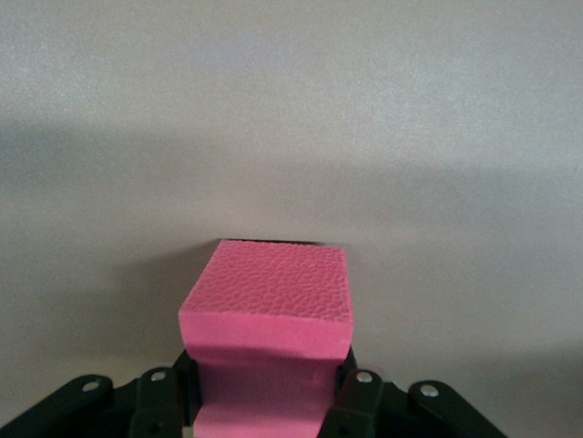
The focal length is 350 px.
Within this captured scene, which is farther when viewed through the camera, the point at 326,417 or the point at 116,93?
the point at 116,93

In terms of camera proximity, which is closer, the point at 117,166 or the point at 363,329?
the point at 117,166

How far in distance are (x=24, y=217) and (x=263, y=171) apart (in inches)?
4.36

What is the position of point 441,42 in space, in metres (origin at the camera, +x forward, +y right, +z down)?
(0.168, 0.070, -0.086)

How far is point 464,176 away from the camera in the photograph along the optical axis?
7.35 inches

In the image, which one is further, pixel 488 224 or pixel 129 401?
pixel 488 224

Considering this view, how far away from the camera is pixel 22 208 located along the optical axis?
0.158 meters

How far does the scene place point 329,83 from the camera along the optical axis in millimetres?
165

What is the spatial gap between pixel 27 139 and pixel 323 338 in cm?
15.0

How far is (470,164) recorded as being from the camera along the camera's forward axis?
0.185 metres

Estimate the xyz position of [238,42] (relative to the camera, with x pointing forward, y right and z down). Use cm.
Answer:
(15.5, -2.5, -7.9)

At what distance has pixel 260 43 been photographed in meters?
0.156

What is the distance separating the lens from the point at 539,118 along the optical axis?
0.607 ft

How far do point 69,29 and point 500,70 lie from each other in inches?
7.82

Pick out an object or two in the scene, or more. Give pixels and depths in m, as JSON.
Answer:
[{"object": "bright pink cube", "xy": [270, 297], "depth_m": 0.129}]

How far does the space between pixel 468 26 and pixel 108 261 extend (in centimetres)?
20.7

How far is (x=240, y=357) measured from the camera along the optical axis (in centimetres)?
12.5

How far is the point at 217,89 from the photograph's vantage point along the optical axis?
0.519ft
